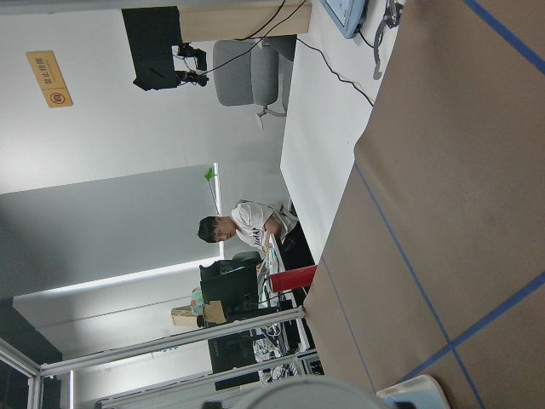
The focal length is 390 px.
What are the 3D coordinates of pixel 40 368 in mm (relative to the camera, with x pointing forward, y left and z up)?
(1250, 743, -527)

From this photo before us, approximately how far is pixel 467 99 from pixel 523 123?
0.295ft

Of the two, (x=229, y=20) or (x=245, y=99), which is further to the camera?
(x=245, y=99)

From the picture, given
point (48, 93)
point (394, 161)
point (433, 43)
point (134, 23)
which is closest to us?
point (433, 43)

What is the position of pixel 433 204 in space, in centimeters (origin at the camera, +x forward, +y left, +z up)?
(60.0, -24.4, -0.3)

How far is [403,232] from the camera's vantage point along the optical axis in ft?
2.292

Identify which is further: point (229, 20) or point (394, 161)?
point (229, 20)

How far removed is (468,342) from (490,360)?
43 mm

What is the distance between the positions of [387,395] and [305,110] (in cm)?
93.1

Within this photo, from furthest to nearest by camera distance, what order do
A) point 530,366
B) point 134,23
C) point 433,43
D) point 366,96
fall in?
point 134,23 → point 366,96 → point 433,43 → point 530,366

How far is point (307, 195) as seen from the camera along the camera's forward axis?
1.522 meters

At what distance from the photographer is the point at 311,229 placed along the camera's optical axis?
1.558 m

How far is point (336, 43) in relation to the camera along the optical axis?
106.3 cm

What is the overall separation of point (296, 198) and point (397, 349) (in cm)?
95.6

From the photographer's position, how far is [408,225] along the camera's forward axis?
2.228ft

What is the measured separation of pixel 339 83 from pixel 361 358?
2.395ft

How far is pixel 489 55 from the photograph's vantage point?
1.481 ft

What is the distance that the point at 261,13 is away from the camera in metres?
1.166

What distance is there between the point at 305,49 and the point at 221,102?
58.23 inches

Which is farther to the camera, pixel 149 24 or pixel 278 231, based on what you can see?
pixel 278 231

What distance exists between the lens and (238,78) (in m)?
2.623

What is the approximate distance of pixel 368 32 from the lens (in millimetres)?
895

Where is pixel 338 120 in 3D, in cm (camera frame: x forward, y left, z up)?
(113.3, -18.7, 23.8)
